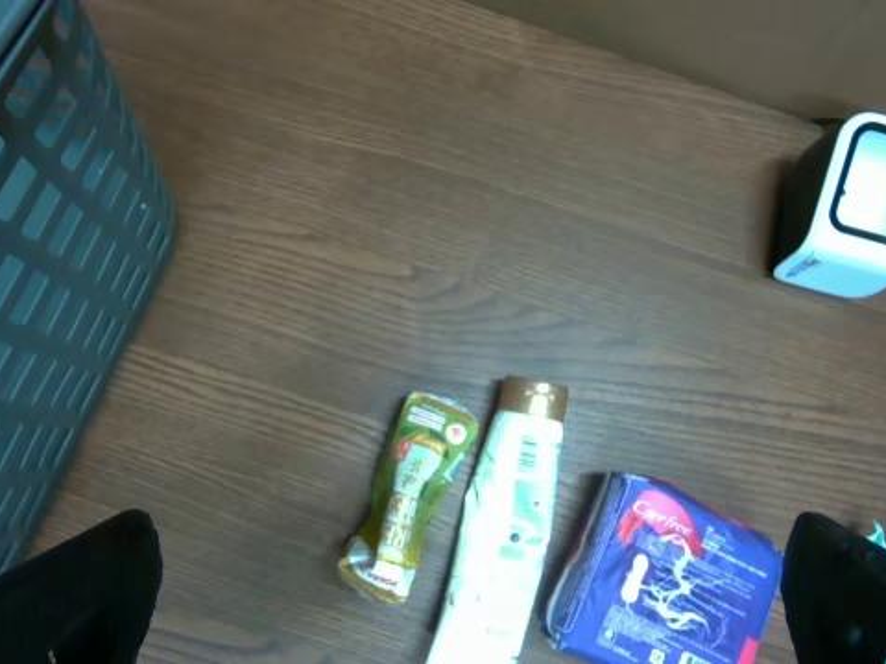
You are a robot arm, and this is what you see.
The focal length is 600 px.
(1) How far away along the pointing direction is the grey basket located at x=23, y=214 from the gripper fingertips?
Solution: 18.0 centimeters
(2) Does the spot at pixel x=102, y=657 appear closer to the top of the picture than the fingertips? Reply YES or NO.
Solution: NO
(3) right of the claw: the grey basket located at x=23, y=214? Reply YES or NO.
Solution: NO
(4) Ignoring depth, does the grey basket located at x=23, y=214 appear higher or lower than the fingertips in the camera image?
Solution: higher
